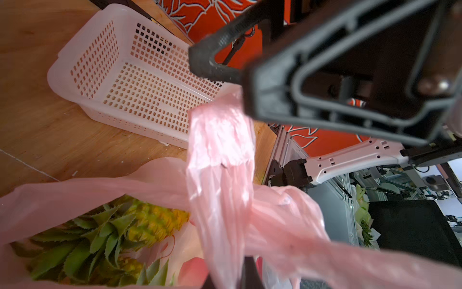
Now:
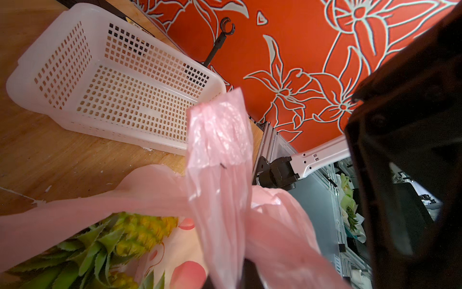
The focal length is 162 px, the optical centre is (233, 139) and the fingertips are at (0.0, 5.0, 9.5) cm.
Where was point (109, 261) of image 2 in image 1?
[120, 245]
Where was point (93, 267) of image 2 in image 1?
[104, 248]
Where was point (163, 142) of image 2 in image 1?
[180, 138]
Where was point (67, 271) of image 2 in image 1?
[81, 247]
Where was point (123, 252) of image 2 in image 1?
[134, 238]
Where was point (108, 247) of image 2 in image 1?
[119, 230]
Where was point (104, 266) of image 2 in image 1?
[115, 248]
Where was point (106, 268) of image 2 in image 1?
[117, 251]
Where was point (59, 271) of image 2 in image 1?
[74, 246]
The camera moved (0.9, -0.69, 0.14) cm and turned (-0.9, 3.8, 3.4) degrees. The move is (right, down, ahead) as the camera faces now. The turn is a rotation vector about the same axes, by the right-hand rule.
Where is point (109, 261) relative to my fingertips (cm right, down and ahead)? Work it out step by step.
In image 1: (120, 245)
Lens distortion: small
Without the rotation = (120, 245) rotated by (0.9, -3.8, -3.4) degrees = (111, 254)
Parallax in y = 254 − 261 = -7 px, too small to triangulate
Depth ≈ 20.2 cm
Right of the camera ≈ -15.5 cm
Down from the camera ≈ 14.3 cm
From the fingertips = (right, down, depth) − fingertips = (-15.5, 14.3, 20.2) − (0.0, 5.0, 9.5) = (-15.5, 9.3, 10.7) cm
Between the fingers? no
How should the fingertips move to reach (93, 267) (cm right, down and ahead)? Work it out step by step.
In image 1: (104, 248)
Lens distortion: small
Without the rotation = (104, 248) rotated by (0.9, -3.8, -3.4) degrees = (94, 258)
Parallax in y = 258 − 267 = -9 px, too small to triangulate
Depth ≈ 19.6 cm
Right of the camera ≈ -17.0 cm
Down from the camera ≈ 14.5 cm
From the fingertips = (right, down, depth) − fingertips = (-17.0, 14.5, 19.6) − (0.0, 5.0, 9.5) = (-17.0, 9.5, 10.1) cm
Between the fingers? no
